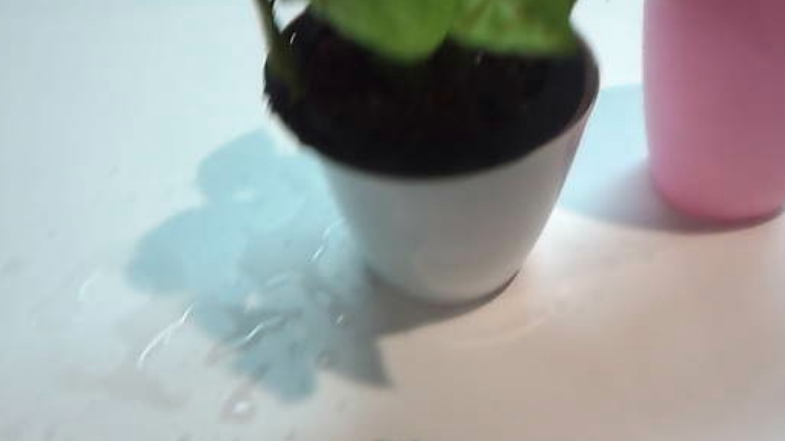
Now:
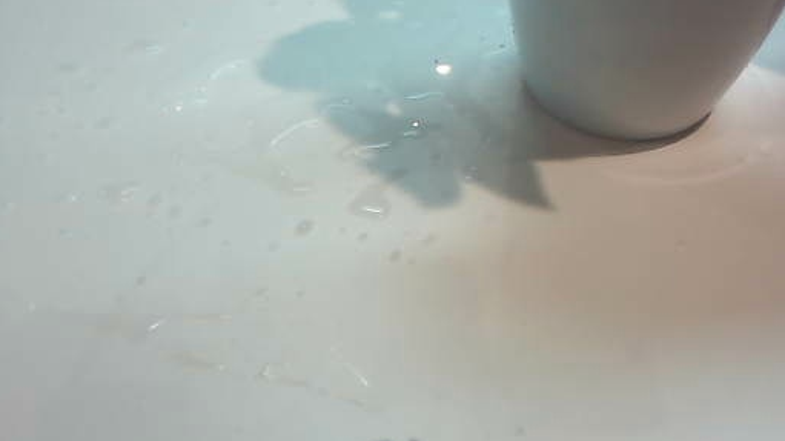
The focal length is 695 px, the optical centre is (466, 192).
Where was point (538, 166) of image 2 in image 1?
[381, 343]
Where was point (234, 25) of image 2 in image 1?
[98, 226]
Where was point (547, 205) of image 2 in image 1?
[389, 383]
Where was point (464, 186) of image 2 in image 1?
[319, 375]
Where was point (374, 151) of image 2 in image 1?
[238, 350]
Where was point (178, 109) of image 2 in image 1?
[55, 332]
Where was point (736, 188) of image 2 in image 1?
[541, 340]
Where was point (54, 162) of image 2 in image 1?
out of view
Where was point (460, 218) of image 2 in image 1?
[316, 410]
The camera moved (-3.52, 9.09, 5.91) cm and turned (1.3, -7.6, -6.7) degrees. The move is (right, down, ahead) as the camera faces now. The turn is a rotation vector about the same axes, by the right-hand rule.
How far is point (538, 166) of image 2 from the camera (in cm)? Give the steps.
Match in image 1: (381, 343)
Lens distortion: small
With the camera's turn undone = (381, 343) rotated by (-1.3, 7.6, 6.7) degrees = (455, 353)
Shift in y = 353 - 166 = 187 px
Pixels from centre = 353 - 192 = 161 px
Depth = (focal length × move down - pixels from centre × move ahead) / shift = (695 × 9.09 - 161 × 5.91) / 187 = (6317.55 - 951.51) / 187 = 5366.04 / 187 = 28.7 cm
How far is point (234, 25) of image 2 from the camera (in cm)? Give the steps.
Match in image 1: (98, 226)
Lens distortion: small
With the camera's turn undone = (98, 226) rotated by (-1.3, 7.6, 6.7) degrees = (206, 204)
Shift in y = 204 - 25 = 179 px
Pixels from centre = 204 - 192 = 12 px
Depth = (focal length × move down - pixels from centre × move ahead) / shift = (695 × 9.09 - 12 × 5.91) / 179 = (6317.55 - 70.92) / 179 = 6246.63 / 179 = 34.9 cm
